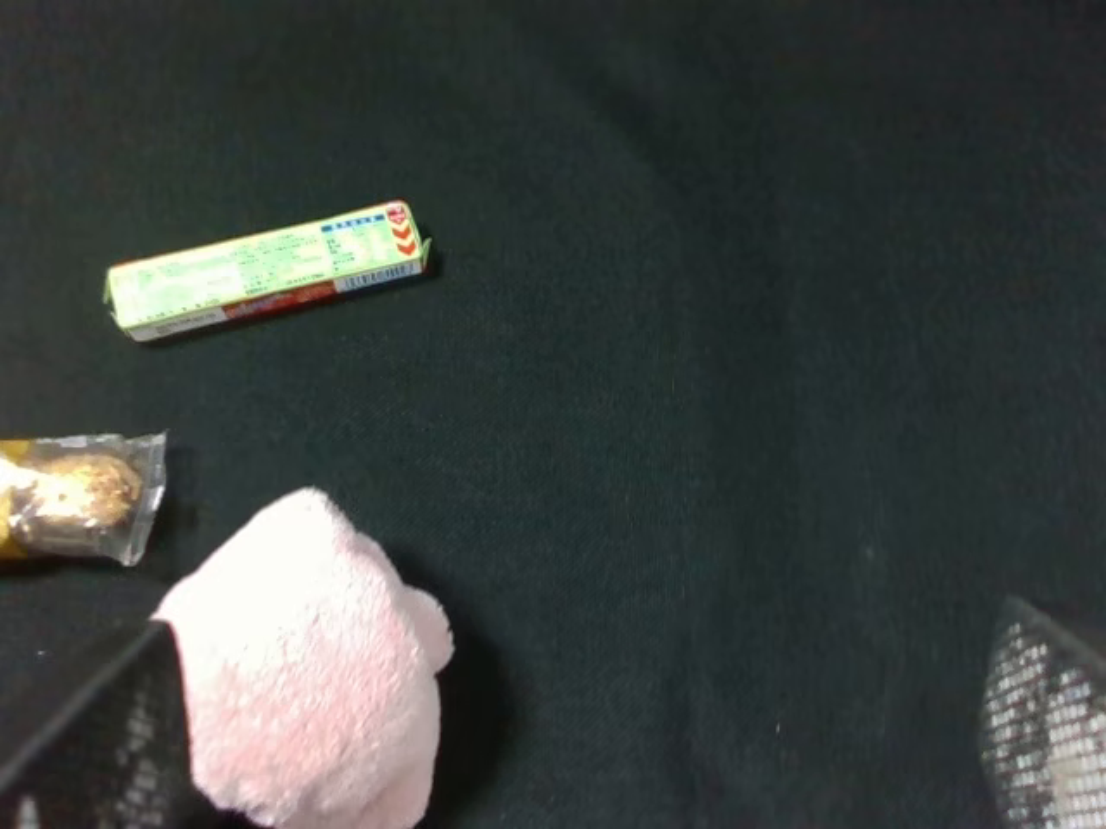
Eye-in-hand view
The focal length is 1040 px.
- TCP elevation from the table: 29 cm.
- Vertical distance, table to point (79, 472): 3 cm.
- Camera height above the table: 41 cm.
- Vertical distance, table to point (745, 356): 0 cm.
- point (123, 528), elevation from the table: 2 cm.
